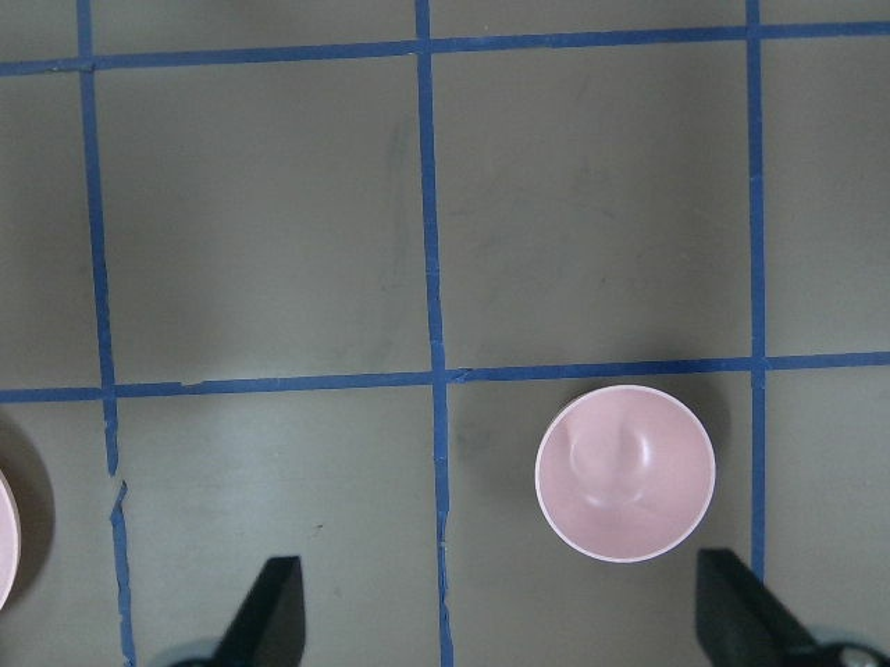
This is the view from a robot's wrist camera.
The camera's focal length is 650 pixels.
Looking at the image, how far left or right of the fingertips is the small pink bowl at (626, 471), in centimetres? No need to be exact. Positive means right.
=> 12
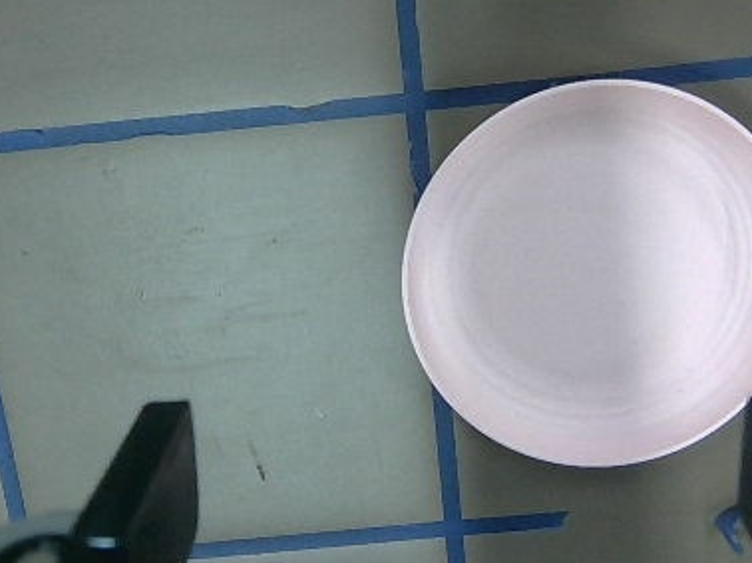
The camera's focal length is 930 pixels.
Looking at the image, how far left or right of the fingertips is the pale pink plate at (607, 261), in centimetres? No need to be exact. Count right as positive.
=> 9
